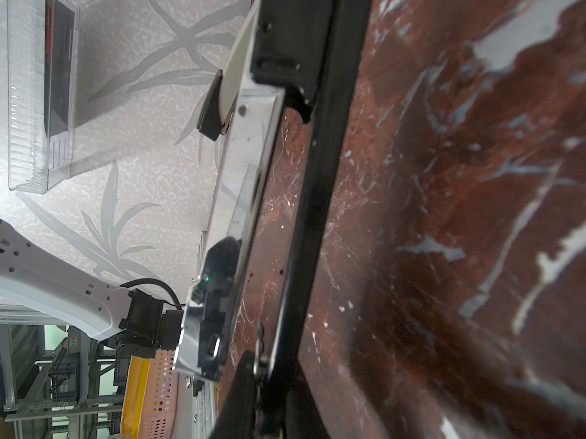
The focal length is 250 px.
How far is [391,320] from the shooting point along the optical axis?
0.09m

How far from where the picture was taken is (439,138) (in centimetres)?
8.5

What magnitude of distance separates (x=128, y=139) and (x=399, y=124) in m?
0.66

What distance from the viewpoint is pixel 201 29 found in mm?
545

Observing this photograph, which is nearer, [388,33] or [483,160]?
[483,160]

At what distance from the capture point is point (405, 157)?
0.10 metres

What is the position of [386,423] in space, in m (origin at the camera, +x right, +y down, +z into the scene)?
(0.030, 0.064, 0.086)

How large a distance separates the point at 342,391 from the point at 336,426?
0.56 inches

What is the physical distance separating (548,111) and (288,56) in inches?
2.38

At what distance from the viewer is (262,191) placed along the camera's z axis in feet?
0.23

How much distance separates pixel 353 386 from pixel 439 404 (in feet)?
0.12

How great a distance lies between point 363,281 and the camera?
4.13 inches

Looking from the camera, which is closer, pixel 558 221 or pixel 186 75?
pixel 558 221

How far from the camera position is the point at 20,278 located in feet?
0.82

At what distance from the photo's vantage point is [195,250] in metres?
0.73

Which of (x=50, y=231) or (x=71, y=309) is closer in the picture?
(x=71, y=309)

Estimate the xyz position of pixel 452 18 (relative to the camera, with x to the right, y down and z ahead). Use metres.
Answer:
(0.051, -0.061, 0.087)

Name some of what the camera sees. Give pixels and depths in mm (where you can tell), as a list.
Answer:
- black bar (311, 190)
- shiny magazine rail (239, 209): 72 mm
